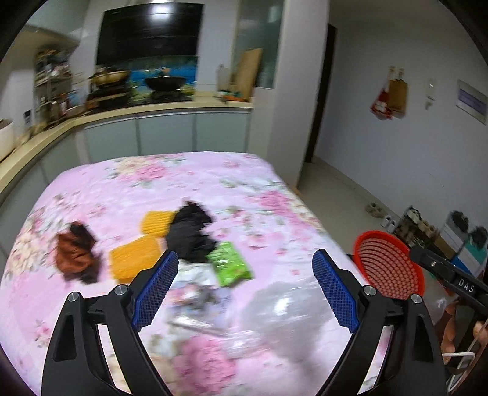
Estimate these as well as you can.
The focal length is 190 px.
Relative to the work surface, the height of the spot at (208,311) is 26 millimetres.
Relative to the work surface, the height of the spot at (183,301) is 26 millimetres.
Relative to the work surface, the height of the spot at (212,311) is 24 millimetres.
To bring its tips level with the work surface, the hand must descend 107 millimetres.
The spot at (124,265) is 15 millimetres above the work surface.
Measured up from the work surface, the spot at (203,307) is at 28 millimetres.
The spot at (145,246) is 18 millimetres above the work surface.
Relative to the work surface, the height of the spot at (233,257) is 21 millimetres.
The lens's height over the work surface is 211 millimetres.
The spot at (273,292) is 0 millimetres above the work surface.
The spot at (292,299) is 0 millimetres above the work surface.
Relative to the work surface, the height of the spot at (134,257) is 16 millimetres.
